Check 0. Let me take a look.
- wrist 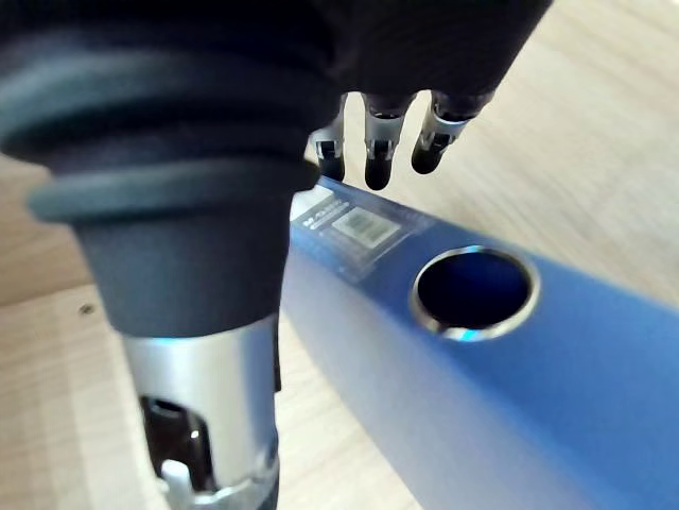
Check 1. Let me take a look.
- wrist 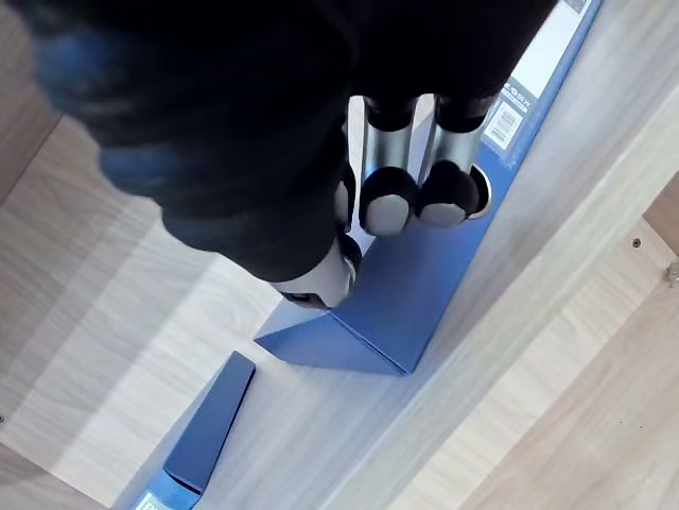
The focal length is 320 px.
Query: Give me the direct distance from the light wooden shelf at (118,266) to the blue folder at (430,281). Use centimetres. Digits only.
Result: 41.1
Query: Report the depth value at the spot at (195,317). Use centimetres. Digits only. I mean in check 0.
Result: 6.1
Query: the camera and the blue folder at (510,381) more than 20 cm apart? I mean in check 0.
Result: No.
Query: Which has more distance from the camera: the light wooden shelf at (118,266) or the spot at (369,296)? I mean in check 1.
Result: light wooden shelf at (118,266)
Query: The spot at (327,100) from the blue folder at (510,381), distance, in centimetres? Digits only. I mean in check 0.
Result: 8.1
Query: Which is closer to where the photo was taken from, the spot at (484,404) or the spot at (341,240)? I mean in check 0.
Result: spot at (484,404)
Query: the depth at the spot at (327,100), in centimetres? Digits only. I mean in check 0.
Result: 6.1
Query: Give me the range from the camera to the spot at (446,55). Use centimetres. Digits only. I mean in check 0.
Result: 7.8
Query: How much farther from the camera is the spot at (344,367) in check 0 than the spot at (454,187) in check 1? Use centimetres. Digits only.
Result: 7.4
